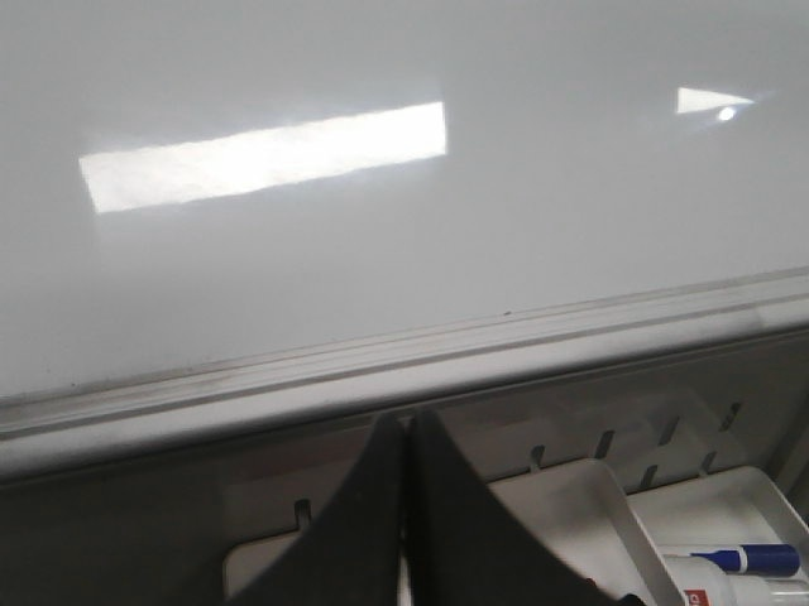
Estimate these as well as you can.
For alignment with the white tray at x=708, y=529, how should the TCP move sideways and vertically in the tool frame, in centimeters? Count left and down as positive. [-18.3, +19.8]
What is the forward (approach-axis) distance from the jaw tips to the blue-capped marker at x=745, y=559, in centimeters? 17.6
Please say if the blue-capped marker at x=745, y=559 is on the left or right of the tool. right
How far past the fingertips, in the pointing direction, is the white tray at x=708, y=529, in centimeters? 20.2
